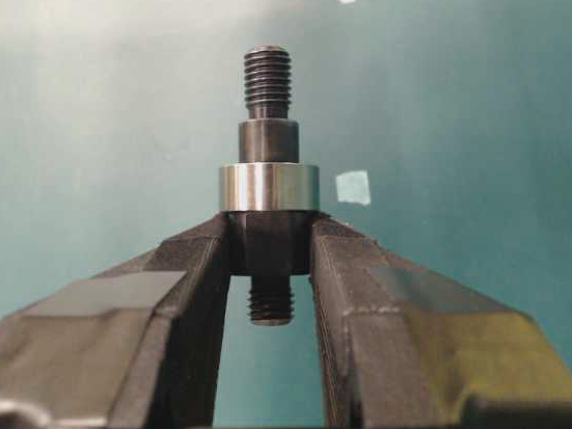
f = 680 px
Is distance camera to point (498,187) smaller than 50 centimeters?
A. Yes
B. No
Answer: A
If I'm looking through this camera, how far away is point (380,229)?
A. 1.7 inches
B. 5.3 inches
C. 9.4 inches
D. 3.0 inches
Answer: C
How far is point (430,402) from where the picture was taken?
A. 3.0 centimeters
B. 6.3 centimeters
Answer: B
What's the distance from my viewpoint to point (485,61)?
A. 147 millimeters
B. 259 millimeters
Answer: B
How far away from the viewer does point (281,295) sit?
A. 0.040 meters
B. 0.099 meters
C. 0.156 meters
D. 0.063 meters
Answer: C
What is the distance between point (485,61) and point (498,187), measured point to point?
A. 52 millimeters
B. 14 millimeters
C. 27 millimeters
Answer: A
